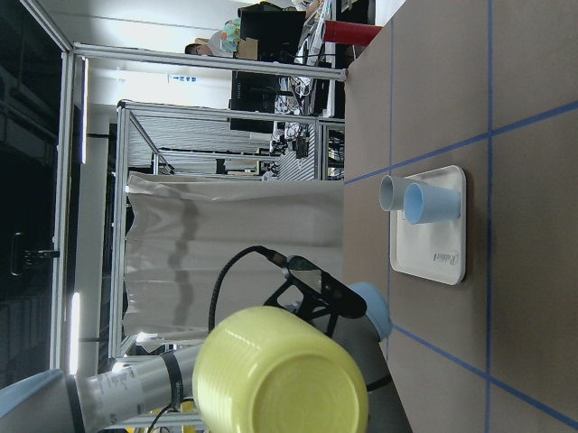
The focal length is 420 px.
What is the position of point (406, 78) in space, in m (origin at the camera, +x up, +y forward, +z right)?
(0.330, 1.003, 0.280)

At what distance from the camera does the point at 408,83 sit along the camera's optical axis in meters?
0.992

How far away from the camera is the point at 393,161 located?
1.067 metres

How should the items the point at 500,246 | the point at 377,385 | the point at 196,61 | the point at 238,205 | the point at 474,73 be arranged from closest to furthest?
the point at 377,385, the point at 500,246, the point at 474,73, the point at 196,61, the point at 238,205

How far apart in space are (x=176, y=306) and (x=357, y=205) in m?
1.072

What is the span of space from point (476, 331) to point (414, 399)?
29.3 centimetres

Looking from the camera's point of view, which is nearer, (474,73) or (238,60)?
(474,73)

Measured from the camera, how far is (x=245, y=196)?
6.479 ft

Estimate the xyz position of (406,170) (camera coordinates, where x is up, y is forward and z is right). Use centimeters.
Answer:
(10.5, 99.0, 27.7)

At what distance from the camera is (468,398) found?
0.726 metres

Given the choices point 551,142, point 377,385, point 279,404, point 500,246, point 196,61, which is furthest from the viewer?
point 196,61

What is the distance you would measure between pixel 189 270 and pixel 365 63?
120.3 centimetres

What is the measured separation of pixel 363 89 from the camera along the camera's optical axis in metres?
1.308

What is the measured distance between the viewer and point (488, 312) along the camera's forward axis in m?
0.681

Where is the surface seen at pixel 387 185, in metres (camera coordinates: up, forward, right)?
(0.064, 0.888, 0.208)

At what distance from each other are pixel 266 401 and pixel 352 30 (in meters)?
1.308

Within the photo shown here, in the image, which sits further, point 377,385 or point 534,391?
point 534,391

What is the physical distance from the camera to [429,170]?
2.895 ft

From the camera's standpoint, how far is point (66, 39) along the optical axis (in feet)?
4.151

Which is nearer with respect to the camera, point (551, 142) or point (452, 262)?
point (551, 142)

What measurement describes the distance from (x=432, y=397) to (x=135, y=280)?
146.3 centimetres

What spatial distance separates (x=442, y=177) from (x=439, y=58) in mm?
251

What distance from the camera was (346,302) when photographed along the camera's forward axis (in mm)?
428
